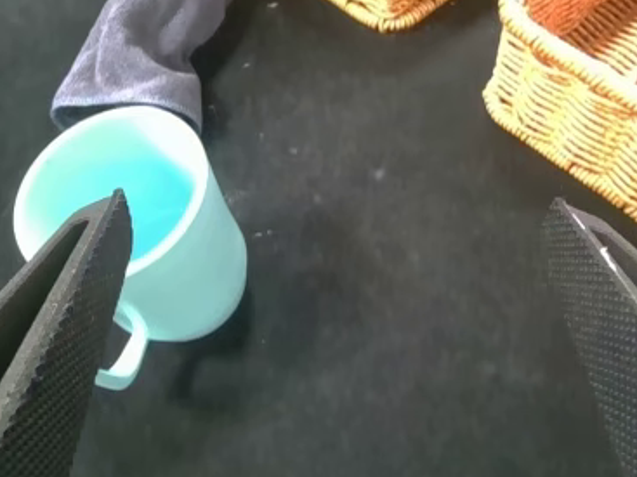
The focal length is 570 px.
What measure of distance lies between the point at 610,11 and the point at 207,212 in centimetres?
27.1

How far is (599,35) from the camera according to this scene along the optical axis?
0.33m

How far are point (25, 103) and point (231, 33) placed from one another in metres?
0.15

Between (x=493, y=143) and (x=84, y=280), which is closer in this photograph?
(x=84, y=280)

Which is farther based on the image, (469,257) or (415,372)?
(469,257)

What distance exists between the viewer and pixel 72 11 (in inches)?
16.46

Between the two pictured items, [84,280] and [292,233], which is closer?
[84,280]

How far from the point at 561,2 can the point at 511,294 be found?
0.515 ft

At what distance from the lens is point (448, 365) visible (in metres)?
0.26

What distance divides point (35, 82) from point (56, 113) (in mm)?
87

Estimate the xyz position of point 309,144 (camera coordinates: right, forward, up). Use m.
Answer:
(-0.005, 0.327, 0.054)

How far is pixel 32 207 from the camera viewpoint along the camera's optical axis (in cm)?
22.3

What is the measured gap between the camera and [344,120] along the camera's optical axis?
1.087ft

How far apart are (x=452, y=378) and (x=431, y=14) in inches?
9.05

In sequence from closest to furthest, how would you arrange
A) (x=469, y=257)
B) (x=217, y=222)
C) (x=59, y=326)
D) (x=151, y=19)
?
1. (x=59, y=326)
2. (x=217, y=222)
3. (x=469, y=257)
4. (x=151, y=19)

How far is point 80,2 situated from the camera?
1.385ft

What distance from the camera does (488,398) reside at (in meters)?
0.25

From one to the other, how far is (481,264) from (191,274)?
0.14 metres

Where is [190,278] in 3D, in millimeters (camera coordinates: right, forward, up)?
(-52, 227, -16)

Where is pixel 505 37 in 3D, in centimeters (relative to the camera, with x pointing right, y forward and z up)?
(9.2, 28.3, 9.9)

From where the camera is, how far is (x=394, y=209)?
0.981 ft

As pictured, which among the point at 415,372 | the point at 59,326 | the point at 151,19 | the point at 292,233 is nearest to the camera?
the point at 59,326

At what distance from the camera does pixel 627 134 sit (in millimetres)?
249
